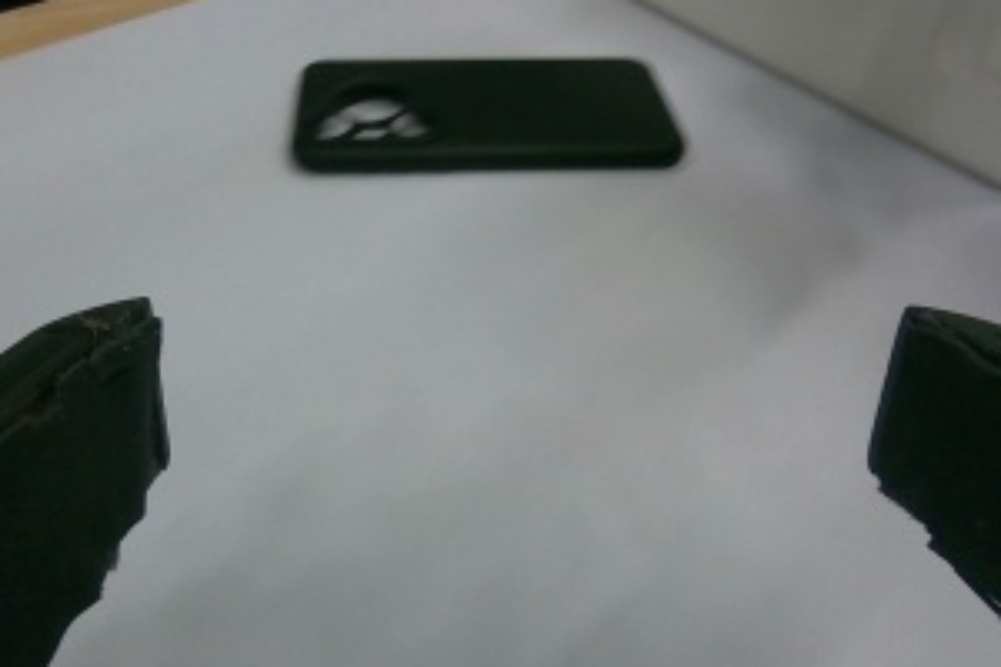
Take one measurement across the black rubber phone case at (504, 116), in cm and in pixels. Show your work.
Physical size: about 16.0 cm
Opposite edges: (298, 116), (672, 116)
Size in the image = 672 - 298 = 374 px
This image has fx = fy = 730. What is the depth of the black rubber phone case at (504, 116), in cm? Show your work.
Depth = focal length * physical size / size in the image = 730 * 16.0 / 374 = 31.2 cm
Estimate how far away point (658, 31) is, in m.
0.383
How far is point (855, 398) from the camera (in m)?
0.226
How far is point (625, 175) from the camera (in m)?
0.300
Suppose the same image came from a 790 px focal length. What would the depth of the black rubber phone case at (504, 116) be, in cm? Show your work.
Depth = focal length * physical size / size in the image = 790 * 16.0 / 374 = 33.8 cm
